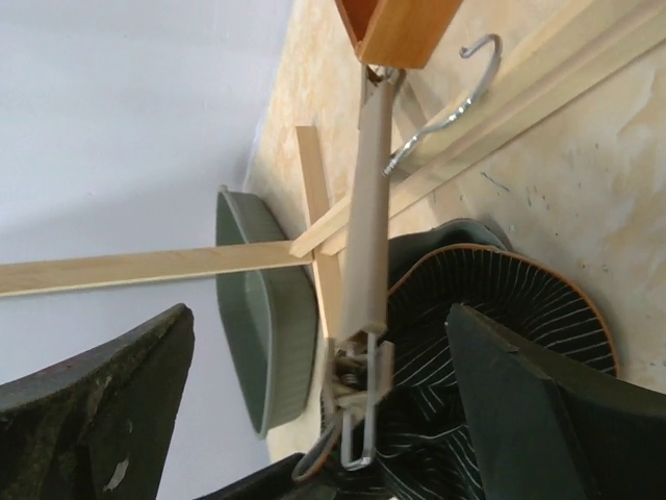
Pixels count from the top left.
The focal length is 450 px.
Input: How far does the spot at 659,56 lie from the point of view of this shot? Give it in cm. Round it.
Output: Around 16 centimetres
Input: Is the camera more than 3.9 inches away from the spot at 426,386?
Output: Yes
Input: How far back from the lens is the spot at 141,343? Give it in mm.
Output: Around 106 millimetres
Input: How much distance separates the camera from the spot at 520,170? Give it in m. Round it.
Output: Around 0.23 metres
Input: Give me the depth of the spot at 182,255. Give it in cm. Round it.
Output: Around 40 centimetres
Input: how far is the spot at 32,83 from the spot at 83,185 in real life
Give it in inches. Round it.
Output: Around 8 inches
